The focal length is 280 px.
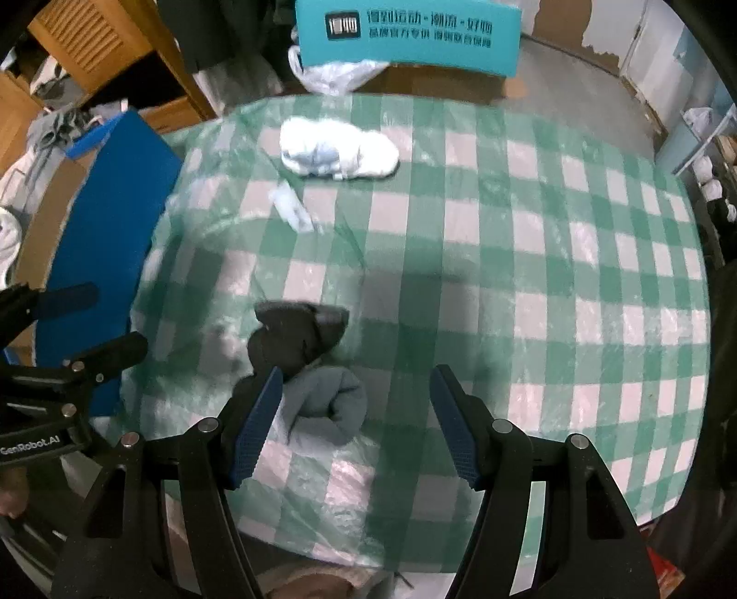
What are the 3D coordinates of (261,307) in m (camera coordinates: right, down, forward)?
(-0.062, 0.006, 0.177)

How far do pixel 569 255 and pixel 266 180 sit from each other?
0.884 feet

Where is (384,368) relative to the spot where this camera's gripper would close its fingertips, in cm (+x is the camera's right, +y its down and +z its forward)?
(1.8, 1.2, 6.2)

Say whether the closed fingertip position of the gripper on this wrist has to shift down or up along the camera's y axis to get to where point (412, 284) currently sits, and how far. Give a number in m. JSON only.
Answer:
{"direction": "up", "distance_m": 0.046}

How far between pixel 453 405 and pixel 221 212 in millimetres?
230

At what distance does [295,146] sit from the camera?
18.0cm

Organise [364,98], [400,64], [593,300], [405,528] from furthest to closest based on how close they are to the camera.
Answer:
1. [400,64]
2. [364,98]
3. [593,300]
4. [405,528]

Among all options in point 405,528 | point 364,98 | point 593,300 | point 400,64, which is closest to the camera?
point 405,528

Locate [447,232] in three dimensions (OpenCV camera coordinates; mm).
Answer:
(70, -50, 207)

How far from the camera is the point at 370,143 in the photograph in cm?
19.3

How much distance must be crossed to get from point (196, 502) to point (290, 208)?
7.93 inches

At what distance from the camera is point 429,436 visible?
0.172 meters

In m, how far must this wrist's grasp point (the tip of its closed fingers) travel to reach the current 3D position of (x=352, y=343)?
0.069

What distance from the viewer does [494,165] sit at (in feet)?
0.675

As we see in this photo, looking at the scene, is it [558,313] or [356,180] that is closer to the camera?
[558,313]

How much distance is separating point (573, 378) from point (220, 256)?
30.0 cm

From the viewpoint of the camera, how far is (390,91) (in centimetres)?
39.2

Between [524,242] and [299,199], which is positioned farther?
[299,199]

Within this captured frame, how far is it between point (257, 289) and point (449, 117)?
8.80 inches

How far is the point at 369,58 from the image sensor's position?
0.320m

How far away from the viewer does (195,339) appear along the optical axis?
20.0 centimetres

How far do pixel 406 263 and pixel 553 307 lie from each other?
0.123 m

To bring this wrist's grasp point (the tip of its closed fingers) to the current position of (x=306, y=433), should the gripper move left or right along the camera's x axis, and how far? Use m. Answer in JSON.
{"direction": "left", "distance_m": 0.029}

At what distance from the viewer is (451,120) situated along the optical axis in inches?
8.27

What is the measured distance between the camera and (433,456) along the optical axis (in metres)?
0.167

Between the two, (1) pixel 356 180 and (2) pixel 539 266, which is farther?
(1) pixel 356 180

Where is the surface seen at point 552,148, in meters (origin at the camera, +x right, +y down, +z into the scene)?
(0.183, -0.140, 0.193)
